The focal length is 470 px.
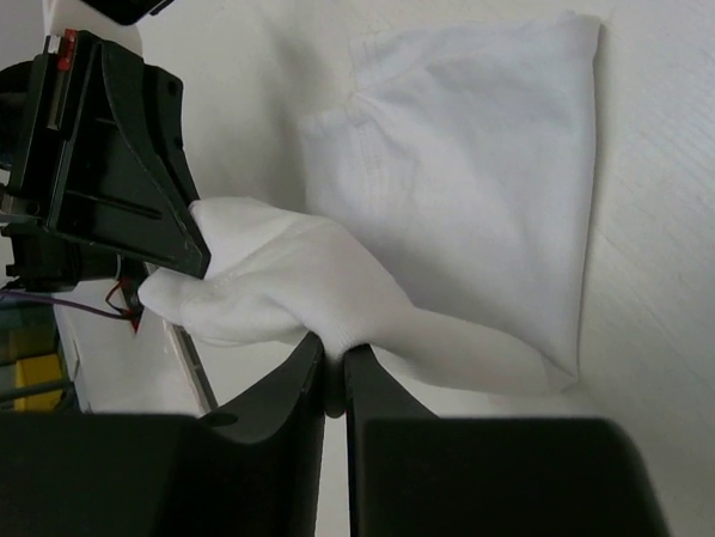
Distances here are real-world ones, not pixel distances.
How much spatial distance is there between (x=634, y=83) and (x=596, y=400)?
132 mm

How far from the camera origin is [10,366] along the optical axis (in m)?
4.26

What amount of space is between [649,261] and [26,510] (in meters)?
0.21

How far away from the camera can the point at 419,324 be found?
0.15m

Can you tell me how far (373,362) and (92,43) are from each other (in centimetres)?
22.6

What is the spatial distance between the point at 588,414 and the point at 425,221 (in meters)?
0.12

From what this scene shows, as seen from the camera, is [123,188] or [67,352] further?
[67,352]

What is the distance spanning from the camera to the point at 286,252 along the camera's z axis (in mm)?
189

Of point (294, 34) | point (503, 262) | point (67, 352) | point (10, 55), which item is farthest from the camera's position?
point (67, 352)

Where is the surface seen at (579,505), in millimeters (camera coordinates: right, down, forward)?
(14, 15, 29)

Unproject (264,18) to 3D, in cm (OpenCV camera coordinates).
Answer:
(-7.2, -19.4, 36.6)

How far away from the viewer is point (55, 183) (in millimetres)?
235

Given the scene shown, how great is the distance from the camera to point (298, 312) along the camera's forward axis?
143 millimetres

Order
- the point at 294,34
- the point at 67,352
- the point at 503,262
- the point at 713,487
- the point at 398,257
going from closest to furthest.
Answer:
1. the point at 713,487
2. the point at 503,262
3. the point at 398,257
4. the point at 294,34
5. the point at 67,352

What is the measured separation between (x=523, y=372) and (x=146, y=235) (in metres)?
0.19

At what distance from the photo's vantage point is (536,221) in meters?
0.22

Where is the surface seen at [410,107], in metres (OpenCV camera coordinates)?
(0.029, -0.088, 0.257)

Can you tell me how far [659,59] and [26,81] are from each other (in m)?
0.31

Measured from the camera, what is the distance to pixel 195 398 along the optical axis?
517 mm

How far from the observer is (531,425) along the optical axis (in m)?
0.03

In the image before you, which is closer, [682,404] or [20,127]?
[682,404]

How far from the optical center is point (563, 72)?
0.665 ft

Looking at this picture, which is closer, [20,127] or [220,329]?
[220,329]
